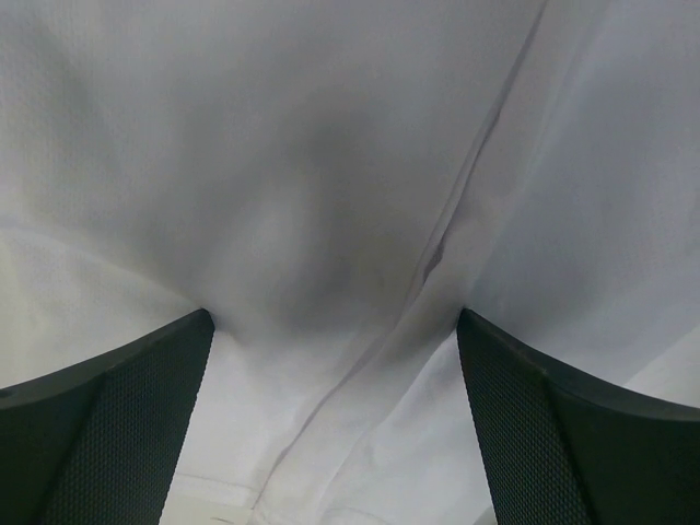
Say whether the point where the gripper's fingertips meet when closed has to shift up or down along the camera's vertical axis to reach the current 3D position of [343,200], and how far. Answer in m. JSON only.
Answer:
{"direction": "up", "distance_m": 0.035}

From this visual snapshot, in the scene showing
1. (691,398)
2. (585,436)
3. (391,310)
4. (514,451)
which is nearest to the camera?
(585,436)

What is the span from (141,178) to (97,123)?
17 mm

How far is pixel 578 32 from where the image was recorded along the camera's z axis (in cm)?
9.6

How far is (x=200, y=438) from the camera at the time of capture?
0.19 m

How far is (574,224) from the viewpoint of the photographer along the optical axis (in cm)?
12.6

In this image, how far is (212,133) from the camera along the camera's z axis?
0.11 metres

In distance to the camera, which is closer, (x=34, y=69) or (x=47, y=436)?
(x=47, y=436)

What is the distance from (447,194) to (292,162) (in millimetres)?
44

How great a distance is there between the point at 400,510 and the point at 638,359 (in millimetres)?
146

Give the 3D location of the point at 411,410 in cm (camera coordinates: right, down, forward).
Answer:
(2.6, 6.1, 18.1)

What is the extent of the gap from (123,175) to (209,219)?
25mm

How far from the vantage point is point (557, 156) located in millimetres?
114

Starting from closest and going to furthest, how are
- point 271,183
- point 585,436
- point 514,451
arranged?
point 585,436 → point 514,451 → point 271,183

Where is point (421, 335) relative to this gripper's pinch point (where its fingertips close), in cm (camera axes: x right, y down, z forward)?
(3.1, 0.8, 0.3)

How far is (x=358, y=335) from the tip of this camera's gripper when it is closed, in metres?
0.01

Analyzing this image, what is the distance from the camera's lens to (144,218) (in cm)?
12.5

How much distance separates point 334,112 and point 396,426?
13.7 centimetres

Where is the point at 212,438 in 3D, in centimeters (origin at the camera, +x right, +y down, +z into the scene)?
(-6.2, 7.7, 19.2)

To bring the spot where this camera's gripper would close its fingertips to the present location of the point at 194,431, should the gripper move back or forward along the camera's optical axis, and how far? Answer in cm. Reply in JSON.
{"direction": "forward", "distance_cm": 4.0}

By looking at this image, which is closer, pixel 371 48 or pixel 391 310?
pixel 371 48

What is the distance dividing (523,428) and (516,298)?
6.1 centimetres

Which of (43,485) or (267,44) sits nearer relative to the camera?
(43,485)

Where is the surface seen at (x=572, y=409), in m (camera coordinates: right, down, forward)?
(0.037, 0.024, 0.071)

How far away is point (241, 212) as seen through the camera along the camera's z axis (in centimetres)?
12.4

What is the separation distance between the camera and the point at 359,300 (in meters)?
0.14

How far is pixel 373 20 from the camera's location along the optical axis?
0.09m
